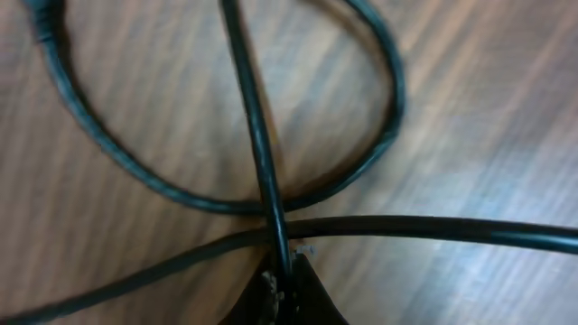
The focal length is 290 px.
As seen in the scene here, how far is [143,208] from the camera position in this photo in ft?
0.336

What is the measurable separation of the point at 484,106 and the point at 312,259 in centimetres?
7.5

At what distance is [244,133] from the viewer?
0.098m

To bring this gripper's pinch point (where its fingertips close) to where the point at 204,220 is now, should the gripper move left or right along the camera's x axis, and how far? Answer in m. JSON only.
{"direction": "left", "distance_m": 0.029}

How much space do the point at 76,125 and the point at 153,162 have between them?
0.031m

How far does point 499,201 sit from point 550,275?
0.030 metres

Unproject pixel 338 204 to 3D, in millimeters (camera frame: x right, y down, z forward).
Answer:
(16, 14, 99)

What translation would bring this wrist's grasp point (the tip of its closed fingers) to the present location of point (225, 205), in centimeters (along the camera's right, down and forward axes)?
(-2.1, -1.9, 0.5)

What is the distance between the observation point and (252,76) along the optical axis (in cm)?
9.6

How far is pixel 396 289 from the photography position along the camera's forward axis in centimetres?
10.0

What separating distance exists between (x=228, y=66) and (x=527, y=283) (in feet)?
0.405

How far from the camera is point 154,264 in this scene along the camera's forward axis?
0.104 metres

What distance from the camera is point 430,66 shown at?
0.093 meters

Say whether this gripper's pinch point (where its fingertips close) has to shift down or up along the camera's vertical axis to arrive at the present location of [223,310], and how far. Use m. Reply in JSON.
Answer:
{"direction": "down", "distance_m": 0.019}

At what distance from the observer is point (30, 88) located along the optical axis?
101 mm

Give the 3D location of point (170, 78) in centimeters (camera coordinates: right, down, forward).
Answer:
(-4.0, -2.8, 9.8)

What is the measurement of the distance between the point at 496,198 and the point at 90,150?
139mm

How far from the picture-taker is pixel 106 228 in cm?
10.4

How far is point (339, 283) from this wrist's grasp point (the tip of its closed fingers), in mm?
20

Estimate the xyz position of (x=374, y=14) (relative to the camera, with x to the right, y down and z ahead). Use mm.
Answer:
(27, -47, 92)

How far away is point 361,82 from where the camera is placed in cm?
9.5

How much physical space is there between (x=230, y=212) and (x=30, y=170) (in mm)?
74
